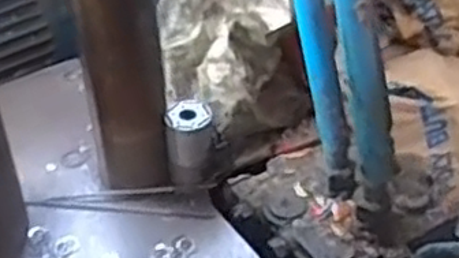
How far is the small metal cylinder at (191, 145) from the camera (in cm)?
70.2
